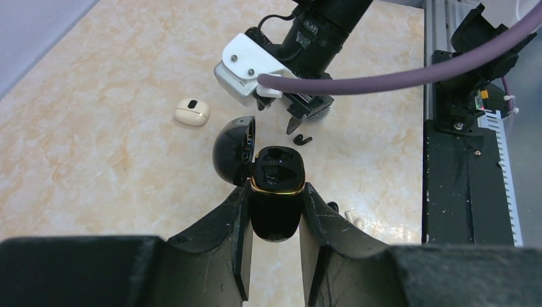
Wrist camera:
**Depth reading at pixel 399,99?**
about 49.8cm

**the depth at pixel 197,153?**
about 42.8cm

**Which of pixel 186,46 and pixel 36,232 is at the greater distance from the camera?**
pixel 186,46

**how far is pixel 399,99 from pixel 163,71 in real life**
about 43.4cm

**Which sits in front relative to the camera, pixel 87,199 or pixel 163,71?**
pixel 87,199

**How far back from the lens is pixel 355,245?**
about 6.9cm

